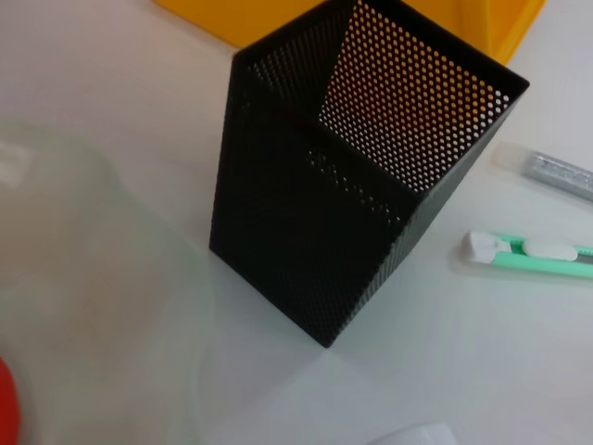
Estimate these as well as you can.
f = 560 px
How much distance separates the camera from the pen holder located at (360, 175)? 6.4 inches
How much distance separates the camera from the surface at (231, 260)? 9.8 inches
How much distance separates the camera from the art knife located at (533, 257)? 10.9 inches
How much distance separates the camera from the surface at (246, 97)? 6.9 inches
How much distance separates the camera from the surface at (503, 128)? 13.3 inches
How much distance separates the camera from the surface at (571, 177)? 12.2 inches
